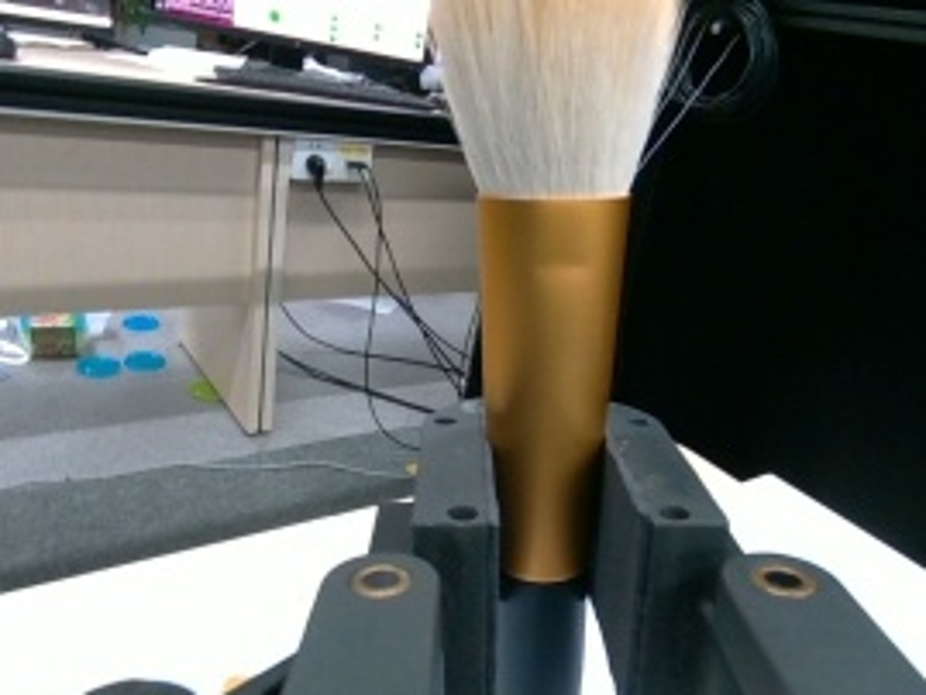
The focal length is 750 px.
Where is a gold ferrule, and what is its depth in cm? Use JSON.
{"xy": [552, 242], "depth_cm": 8.5}
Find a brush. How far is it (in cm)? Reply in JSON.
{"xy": [552, 60], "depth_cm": 7.7}
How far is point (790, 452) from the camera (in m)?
1.121
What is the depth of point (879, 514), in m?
1.026
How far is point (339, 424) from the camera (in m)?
1.832
